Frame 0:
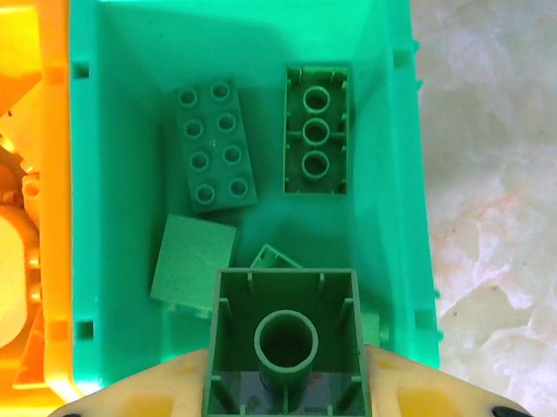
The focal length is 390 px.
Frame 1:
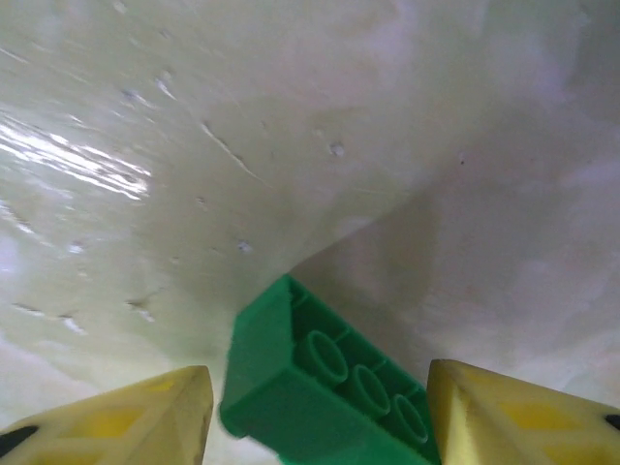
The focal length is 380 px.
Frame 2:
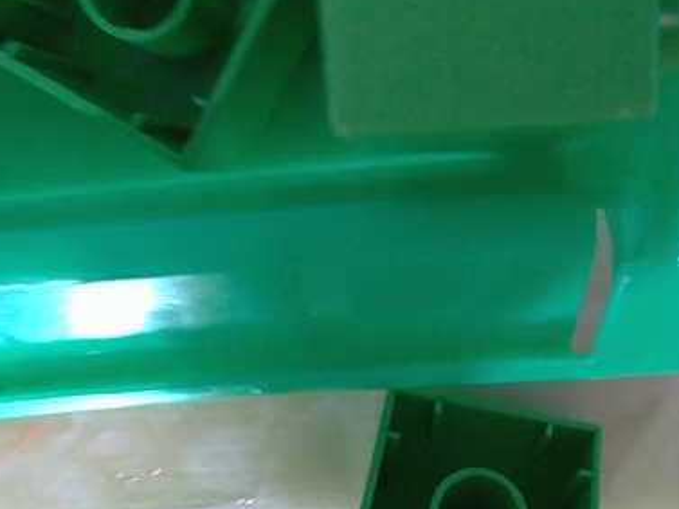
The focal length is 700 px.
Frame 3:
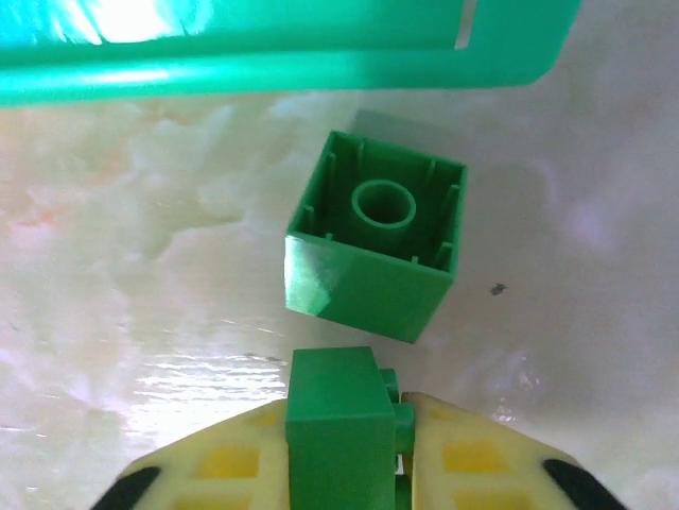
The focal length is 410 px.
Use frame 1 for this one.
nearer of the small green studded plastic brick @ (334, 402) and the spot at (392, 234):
the small green studded plastic brick @ (334, 402)
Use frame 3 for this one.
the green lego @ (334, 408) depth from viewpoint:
0.073 m
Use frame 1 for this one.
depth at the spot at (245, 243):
0.090 m
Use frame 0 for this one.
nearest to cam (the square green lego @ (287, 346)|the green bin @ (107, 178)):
the square green lego
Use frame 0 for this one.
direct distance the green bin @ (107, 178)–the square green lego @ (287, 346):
0.088 m
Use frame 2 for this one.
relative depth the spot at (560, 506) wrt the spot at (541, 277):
0.029 m
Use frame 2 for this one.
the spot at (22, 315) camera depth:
0.073 m
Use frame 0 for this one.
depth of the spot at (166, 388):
0.071 m
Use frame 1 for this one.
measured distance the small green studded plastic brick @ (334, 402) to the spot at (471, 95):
0.068 m
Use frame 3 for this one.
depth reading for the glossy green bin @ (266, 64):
0.069 m
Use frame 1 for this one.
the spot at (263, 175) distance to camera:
0.083 m
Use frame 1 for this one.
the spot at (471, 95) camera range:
0.080 m
